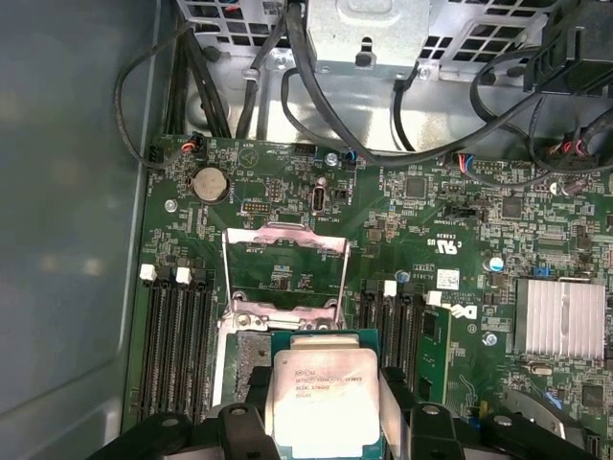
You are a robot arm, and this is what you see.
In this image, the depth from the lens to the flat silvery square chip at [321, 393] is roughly 0.154 m.
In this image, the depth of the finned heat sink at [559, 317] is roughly 0.209 m.
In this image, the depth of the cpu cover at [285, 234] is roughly 0.224 m.
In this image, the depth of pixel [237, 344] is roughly 0.222 m.
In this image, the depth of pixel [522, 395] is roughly 0.181 m.
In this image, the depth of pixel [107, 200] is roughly 0.195 m.
